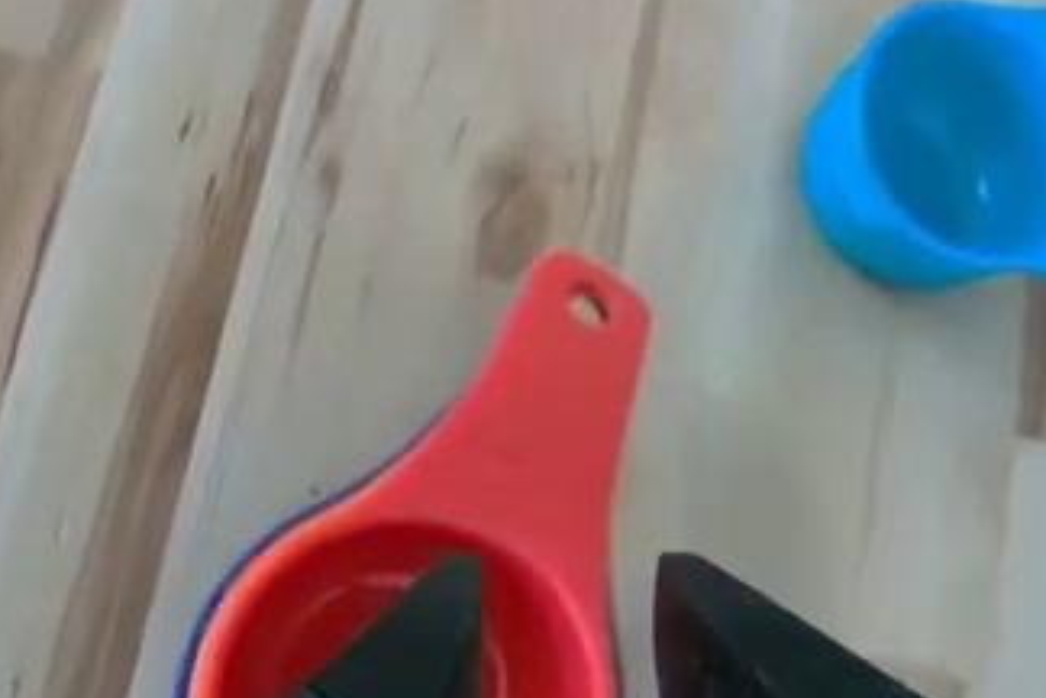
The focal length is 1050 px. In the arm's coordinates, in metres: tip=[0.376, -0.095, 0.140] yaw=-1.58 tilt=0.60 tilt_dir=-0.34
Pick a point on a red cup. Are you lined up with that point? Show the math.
Red cup: at (492, 492)
Spot straight below the gripper: (399, 631)
Gap right in the picture ~ 0.010 m
Gap up in the picture ~ 0.025 m
Picture right, in the arm's axes = (cos(yaw), sin(yaw)) = (cos(-1.58), sin(-1.58)) = (-0.009, -1.000)
Picture up, in the arm's axes = (-sin(yaw), cos(yaw)) = (1.000, -0.009)
Move = gap right * picture right + gap up * picture up = 0.010 * (-0.009, -1.000) + 0.025 * (1.000, -0.009) = (0.025, -0.010) m
New position = tip + move = (0.376, -0.095) + (0.025, -0.010) = (0.401, -0.105) m
Length of the move = sqrt(0.025**2 + (-0.010)**2) = 0.027 m
Lined up (within 0.02 m)? 0.027 >= 0.02, so no
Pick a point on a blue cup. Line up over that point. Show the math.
Blue cup: at (979, 117)
Spot straight below the gripper: (399, 631)
Gap right in the picture ~ 0.158 m
Gap up in the picture ~ 0.140 m
Picture right, in the arm's axes = (cos(yaw), sin(yaw)) = (cos(-1.58), sin(-1.58)) = (-0.009, -1.000)
Picture up, in the arm's axes = (-sin(yaw), cos(yaw)) = (1.000, -0.009)
Move = gap right * picture right + gap up * picture up = 0.158 * (-0.009, -1.000) + 0.140 * (1.000, -0.009) = (0.139, -0.159) m
New position = tip + move = (0.376, -0.095) + (0.139, -0.159) = (0.515, -0.254) m
Length of the move = sqrt(0.139**2 + (-0.159)**2) = 0.211 m
Lined up already (within 0.02 m)? 0.211 >= 0.02, so no
